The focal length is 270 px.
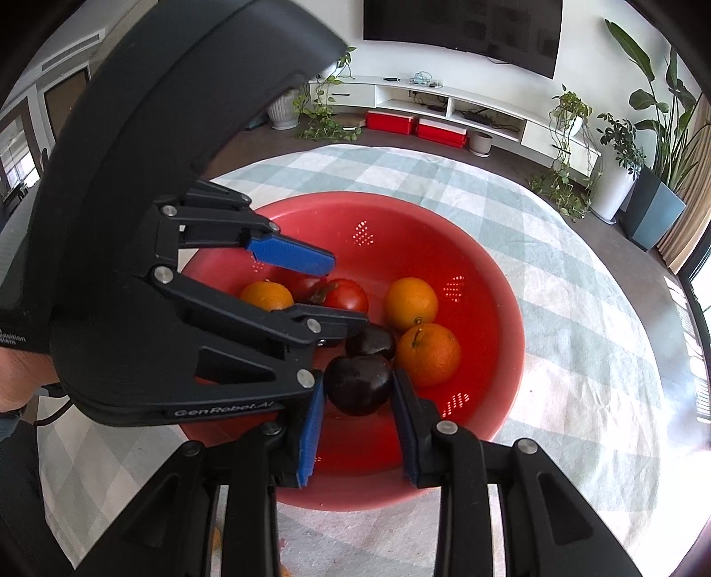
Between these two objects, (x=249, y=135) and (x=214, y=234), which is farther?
(x=249, y=135)

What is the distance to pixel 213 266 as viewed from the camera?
15.3 cm

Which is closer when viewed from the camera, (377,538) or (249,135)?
(377,538)

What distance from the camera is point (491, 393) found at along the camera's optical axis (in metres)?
0.104

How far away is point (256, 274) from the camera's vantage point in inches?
7.32

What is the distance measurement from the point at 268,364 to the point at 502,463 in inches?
3.05

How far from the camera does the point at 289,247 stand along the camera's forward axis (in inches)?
5.87

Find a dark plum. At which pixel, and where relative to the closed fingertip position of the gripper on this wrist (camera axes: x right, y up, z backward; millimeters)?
(358, 384), offset (0, 5, 20)

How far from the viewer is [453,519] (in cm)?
4.1

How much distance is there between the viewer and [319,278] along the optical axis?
7.38 inches

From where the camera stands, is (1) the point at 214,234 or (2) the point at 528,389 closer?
(1) the point at 214,234

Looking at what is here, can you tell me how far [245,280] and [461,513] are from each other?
18.0 centimetres

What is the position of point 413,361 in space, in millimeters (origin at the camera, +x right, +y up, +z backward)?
(31, -29, -145)

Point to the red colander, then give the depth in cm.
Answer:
(498, 310), 13.2 cm

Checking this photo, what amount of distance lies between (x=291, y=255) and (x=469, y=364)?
0.384 ft

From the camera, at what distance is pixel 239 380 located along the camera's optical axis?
0.253 feet

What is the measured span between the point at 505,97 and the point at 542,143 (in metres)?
0.488

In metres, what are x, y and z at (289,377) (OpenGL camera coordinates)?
(-0.022, -0.022, -0.085)

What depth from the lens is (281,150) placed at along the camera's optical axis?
1.566m
